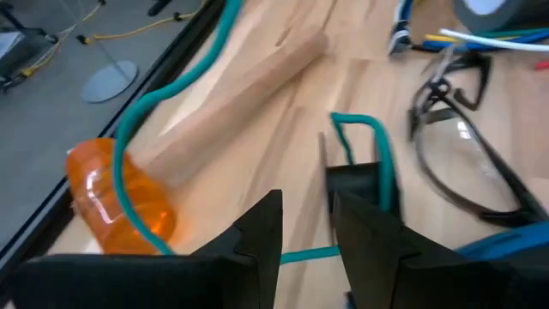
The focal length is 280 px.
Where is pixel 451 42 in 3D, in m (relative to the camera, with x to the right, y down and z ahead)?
(0.151, -0.099, 0.238)

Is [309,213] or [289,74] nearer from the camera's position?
[309,213]

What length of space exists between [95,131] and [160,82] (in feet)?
5.19

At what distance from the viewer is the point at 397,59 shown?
0.26 meters

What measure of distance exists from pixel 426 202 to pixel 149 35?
7.956 feet

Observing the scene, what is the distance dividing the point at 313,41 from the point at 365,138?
111 mm

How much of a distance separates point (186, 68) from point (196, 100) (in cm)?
6.3

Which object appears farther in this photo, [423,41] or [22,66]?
[22,66]

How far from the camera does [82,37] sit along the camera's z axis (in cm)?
235.2

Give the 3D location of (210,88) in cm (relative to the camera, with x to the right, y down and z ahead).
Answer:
(-6.9, -7.1, 28.8)

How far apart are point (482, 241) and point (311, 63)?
0.21 m

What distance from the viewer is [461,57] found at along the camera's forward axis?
0.23 meters

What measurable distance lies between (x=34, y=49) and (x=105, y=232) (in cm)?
317.0

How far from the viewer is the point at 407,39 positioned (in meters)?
0.24

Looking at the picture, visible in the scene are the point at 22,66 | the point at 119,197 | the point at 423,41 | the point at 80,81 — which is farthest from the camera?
the point at 22,66

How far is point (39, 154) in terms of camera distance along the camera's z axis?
5.178 feet

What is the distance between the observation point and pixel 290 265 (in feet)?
0.57

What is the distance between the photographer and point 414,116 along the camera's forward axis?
20.8 cm

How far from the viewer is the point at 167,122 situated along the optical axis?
27.3 cm

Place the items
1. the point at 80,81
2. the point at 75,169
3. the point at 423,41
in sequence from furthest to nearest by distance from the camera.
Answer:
1. the point at 80,81
2. the point at 423,41
3. the point at 75,169

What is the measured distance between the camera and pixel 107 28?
237.6 centimetres

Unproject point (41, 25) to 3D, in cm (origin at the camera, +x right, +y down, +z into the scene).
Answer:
(-234.3, -131.1, 273.7)

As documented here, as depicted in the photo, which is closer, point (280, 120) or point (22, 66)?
point (280, 120)
